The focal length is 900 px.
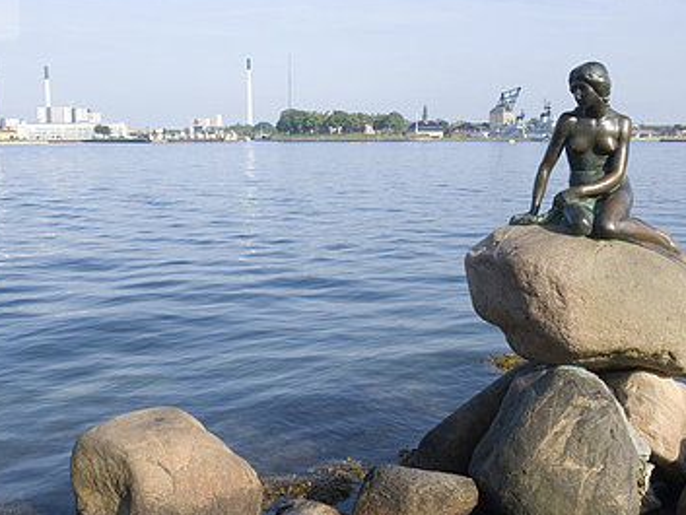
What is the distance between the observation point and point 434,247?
1235 inches

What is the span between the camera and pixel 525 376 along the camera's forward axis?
9108 millimetres

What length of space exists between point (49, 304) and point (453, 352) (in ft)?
33.6

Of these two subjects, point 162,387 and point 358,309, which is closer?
point 162,387

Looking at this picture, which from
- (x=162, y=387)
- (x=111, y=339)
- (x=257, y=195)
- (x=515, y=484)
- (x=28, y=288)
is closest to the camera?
(x=515, y=484)

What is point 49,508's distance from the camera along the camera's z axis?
31.1 feet

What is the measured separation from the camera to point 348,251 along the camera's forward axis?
30329 millimetres

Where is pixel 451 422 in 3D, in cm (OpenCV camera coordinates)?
(121, 185, 1000)

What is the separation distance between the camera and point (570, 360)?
29.6 ft

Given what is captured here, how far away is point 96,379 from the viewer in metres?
14.7

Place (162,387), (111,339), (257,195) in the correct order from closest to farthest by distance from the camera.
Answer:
(162,387), (111,339), (257,195)

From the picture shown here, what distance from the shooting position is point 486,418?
982cm

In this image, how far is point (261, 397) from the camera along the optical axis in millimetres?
13569

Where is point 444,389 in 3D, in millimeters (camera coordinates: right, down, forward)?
(1572, 2063, 13976)

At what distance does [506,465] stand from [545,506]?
1.65ft

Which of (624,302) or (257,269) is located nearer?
(624,302)

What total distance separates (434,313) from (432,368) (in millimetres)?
4862

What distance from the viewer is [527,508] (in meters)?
8.05

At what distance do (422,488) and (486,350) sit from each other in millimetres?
8619

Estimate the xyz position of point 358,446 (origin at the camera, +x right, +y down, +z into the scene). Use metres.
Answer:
(0.20, 2.40, 11.36)

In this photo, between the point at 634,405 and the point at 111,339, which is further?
the point at 111,339

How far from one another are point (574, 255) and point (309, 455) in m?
4.27

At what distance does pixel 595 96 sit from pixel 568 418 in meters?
3.55
